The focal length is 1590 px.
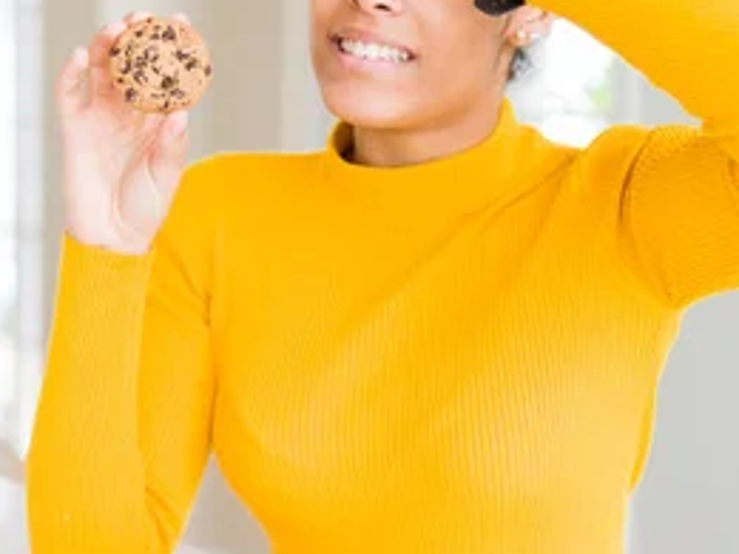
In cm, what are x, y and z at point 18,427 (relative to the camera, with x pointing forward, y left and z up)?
(577, 129, -56)

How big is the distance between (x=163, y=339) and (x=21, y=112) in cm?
456

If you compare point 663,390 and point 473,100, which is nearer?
point 473,100

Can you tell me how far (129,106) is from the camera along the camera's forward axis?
1.21m

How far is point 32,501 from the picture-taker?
119cm

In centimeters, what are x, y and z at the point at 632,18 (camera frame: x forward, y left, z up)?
(107, -17, 17)

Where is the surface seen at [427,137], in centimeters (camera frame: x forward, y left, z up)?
(136, -5, 12)

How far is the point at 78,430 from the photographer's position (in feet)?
3.97

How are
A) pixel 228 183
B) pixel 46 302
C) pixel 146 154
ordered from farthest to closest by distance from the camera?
pixel 46 302 → pixel 228 183 → pixel 146 154

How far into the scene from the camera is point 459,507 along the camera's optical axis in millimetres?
1229

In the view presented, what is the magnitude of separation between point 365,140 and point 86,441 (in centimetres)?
37

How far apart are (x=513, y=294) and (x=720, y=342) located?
1764mm

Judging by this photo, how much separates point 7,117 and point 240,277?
185 inches

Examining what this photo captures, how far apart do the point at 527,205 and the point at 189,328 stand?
0.30 m

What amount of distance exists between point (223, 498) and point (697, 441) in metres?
1.76

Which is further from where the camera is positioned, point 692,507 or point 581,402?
point 692,507

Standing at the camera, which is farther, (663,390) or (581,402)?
(663,390)

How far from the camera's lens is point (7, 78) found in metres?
5.81

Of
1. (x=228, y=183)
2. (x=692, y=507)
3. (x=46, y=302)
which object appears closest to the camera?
(x=228, y=183)

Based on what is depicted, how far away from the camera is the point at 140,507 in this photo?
121cm

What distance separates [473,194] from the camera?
4.44 ft

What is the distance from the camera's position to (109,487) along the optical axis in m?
1.20

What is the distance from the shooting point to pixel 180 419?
1.35 meters
